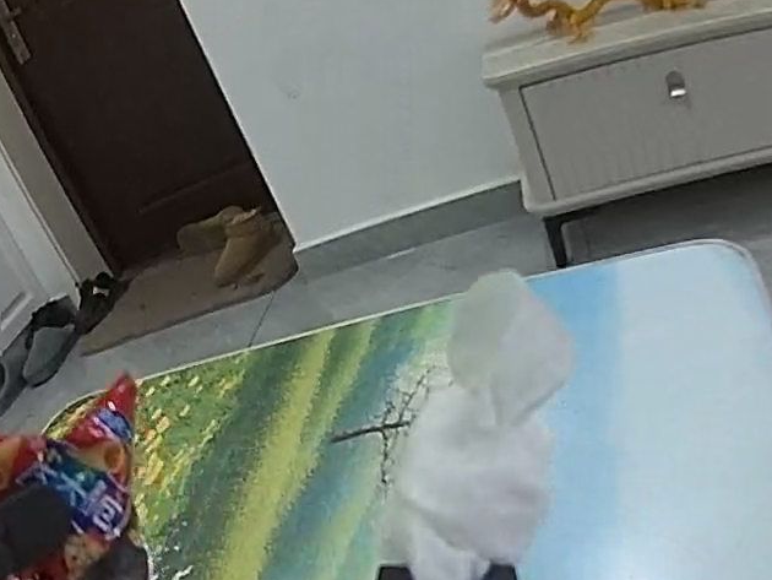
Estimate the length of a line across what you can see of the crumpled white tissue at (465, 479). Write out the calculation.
Real span ≈ 2.8 cm
Edges: (396, 455), (547, 509)
Apparent span = √((547 - 396)² + (509 - 455)²) = 160 px
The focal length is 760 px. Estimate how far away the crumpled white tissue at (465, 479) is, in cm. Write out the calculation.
Depth = focal length × real span / apparent span = 760 × 2.8 / 160 = 13.3 cm
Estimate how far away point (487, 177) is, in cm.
165.4
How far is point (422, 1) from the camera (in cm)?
141.0
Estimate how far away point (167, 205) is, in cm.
237.6
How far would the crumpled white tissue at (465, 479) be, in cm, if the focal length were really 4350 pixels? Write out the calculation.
Depth = focal length × real span / apparent span = 4350 × 2.8 / 160 = 76.1 cm
